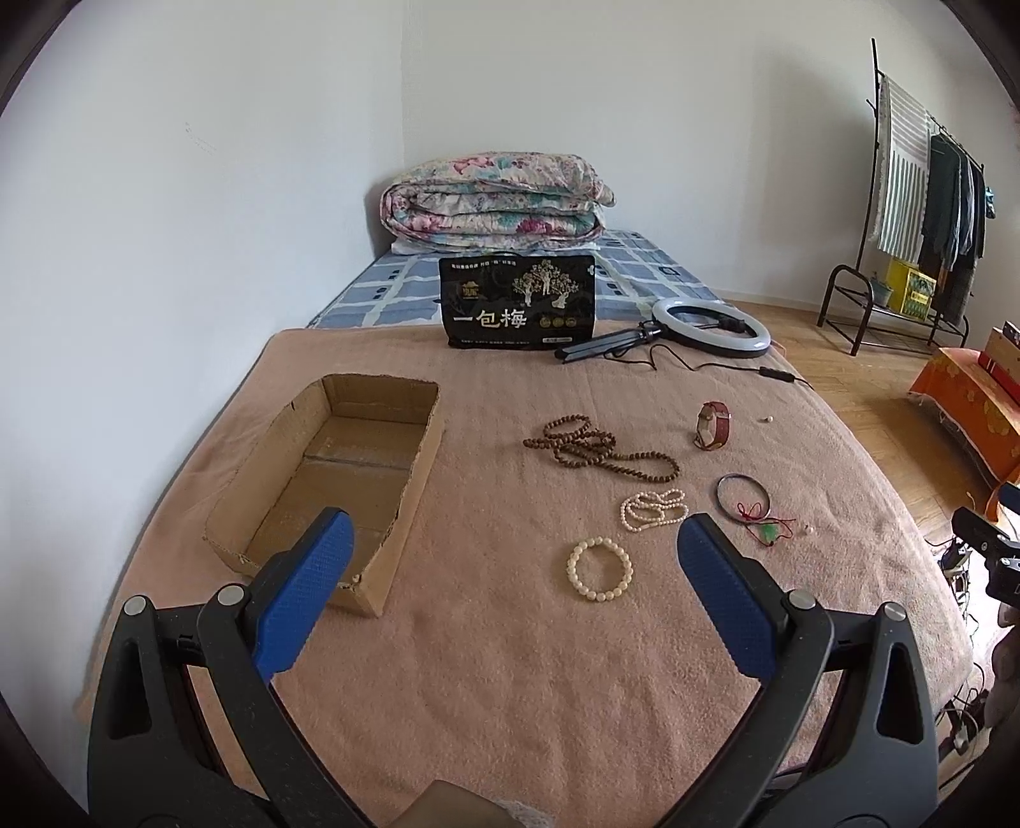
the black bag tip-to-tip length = 23.5 centimetres
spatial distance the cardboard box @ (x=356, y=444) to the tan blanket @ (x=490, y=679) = 29.8 centimetres
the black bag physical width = 14.3 centimetres
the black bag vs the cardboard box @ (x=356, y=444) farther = the black bag
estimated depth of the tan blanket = 23.3 centimetres
